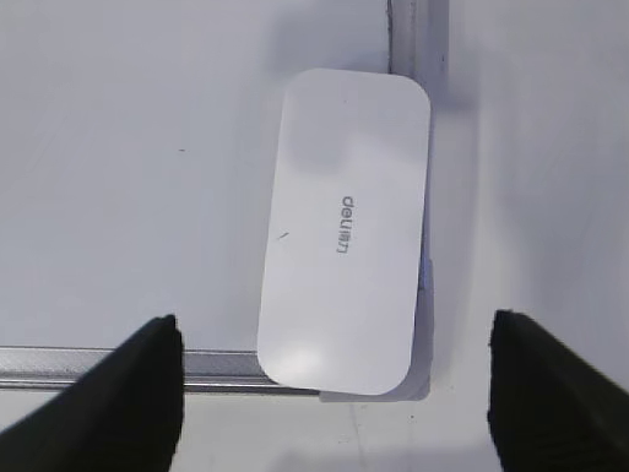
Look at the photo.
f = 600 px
Q: The spot at pixel column 200, row 64 is less than 47 cm from camera, true?
a. No b. Yes
A: b
Q: Please compare the spot at pixel column 287, row 402 and the spot at pixel column 502, row 376 and say which is nearer to the camera.
a. the spot at pixel column 287, row 402 b. the spot at pixel column 502, row 376
A: b
Q: Depth reading at the spot at pixel column 326, row 209?
a. 46.1 cm b. 24.0 cm
A: b
Q: what is distance of the spot at pixel column 22, row 403 to the camera
a. 58.2 cm b. 27.4 cm
A: b
Q: How far into the scene is the spot at pixel column 602, row 337, counting from the camera?
a. 27.9 cm b. 58.2 cm
A: a
